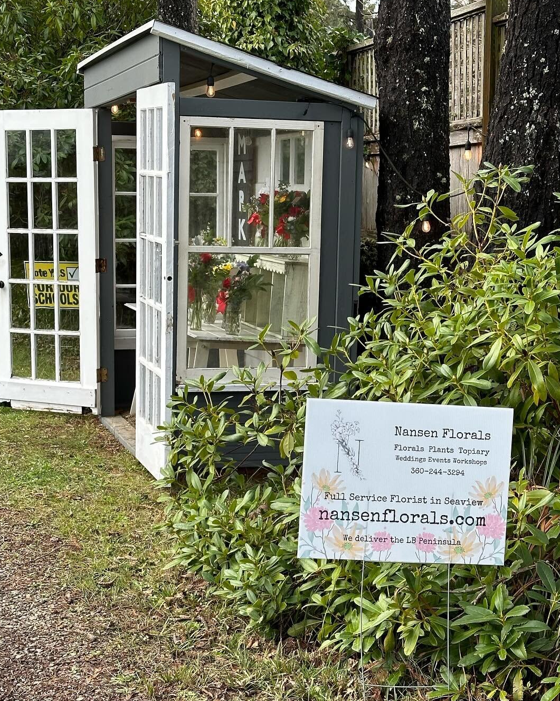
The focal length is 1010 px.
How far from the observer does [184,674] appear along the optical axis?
382 centimetres

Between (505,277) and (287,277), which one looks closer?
(505,277)

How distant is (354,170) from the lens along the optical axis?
623cm

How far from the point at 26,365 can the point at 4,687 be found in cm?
488

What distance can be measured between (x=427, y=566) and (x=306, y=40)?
896 centimetres

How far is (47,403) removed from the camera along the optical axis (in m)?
8.32

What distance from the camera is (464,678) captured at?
11.5 ft

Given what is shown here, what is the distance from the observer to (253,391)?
182 inches

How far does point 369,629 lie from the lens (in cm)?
366

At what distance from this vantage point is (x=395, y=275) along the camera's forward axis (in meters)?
4.40

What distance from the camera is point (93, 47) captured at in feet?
35.3

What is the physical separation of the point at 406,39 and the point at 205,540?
12.1 ft

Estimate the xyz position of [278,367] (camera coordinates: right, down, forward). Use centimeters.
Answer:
(-1, 11, 623)

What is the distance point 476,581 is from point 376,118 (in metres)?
6.11

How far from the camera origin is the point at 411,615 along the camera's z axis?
358cm

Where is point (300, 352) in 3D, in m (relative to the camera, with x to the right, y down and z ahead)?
(0.13, 0.01, 6.37)

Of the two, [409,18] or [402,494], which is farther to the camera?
[409,18]

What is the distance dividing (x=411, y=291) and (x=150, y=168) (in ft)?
9.01

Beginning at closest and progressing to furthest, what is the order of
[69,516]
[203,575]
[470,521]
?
[470,521]
[203,575]
[69,516]

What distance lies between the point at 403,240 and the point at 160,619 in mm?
1951

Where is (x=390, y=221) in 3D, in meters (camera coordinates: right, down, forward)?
(0.73, -0.86, 6.75)

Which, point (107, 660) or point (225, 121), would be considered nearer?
point (107, 660)

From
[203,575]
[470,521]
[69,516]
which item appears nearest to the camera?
[470,521]
